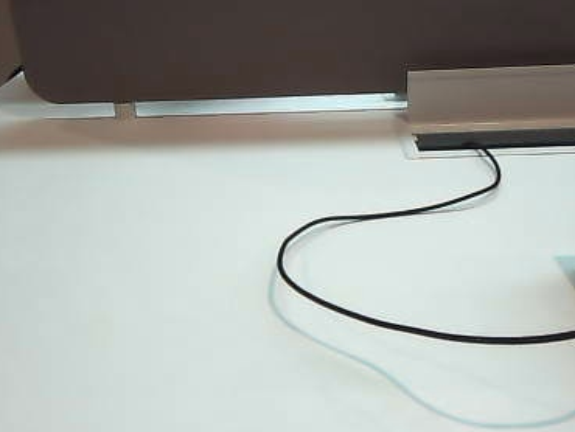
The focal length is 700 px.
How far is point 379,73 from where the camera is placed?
2.574ft

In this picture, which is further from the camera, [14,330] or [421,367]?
[14,330]

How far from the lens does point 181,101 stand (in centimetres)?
81.8

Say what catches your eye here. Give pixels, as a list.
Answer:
- charging cable [397,328]

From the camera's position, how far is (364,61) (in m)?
0.778

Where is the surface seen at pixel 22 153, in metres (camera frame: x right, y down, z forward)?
(-0.270, -0.064, 0.726)

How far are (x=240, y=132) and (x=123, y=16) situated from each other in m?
0.178

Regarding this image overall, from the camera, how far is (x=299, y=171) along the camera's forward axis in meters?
0.648

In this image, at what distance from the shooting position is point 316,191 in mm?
601

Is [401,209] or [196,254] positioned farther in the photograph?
[401,209]

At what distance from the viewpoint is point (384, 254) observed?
49.8 cm

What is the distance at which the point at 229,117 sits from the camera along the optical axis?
80.8cm

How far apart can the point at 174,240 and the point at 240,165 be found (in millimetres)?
154

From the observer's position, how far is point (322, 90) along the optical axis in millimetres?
796

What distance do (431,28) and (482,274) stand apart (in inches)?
14.89

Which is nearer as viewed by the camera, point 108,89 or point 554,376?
point 554,376

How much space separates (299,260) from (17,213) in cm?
25.0

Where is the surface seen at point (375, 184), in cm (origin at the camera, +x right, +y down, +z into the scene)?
(7.7, -2.8, 61.4)
